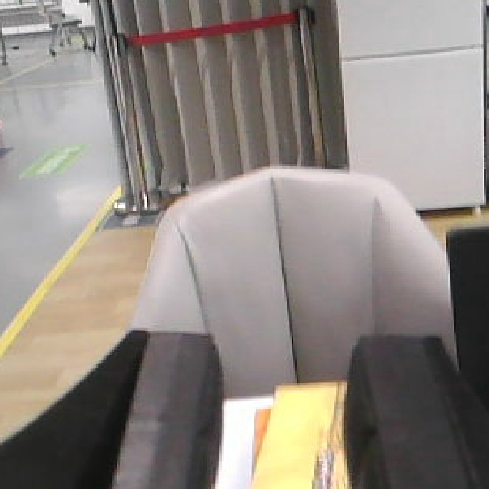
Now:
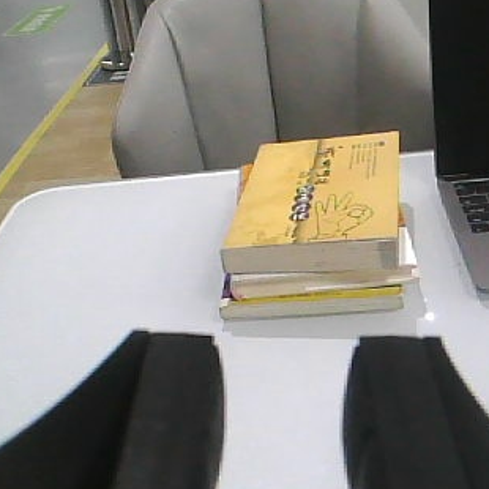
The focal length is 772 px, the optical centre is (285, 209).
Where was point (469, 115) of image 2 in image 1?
out of view
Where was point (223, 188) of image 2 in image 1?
[238, 425]
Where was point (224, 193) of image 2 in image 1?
[240, 432]
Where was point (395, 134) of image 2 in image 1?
hidden
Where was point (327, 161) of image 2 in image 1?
hidden
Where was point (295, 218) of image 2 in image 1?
out of view
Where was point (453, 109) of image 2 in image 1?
[477, 355]
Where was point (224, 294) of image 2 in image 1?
out of view
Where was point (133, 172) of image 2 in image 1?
hidden
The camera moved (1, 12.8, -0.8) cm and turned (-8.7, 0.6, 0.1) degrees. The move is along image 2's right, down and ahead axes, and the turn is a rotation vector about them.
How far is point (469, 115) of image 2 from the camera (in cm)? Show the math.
Same point in image 1: out of view, so can't triangulate
Estimated depth ≈ 79.6 cm
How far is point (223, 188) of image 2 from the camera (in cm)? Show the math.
Same point in image 1: (238, 425)
Lens distortion: small
Without the rotation = (238, 425) rotated by (8.7, -0.6, -0.1) degrees = (232, 303)
Disparity in y = 303 - 188 = 115 px
Pixels from centre = 303 - 209 = 94 px
Depth = (focal length * move down - pixels from centre * move ahead) / disparity = (772 * 12.8 - 94 * (-0.8)) / 115 = (9881.6 - (-75.2)) / 115 = 9956.8 / 115 = 86.6 cm
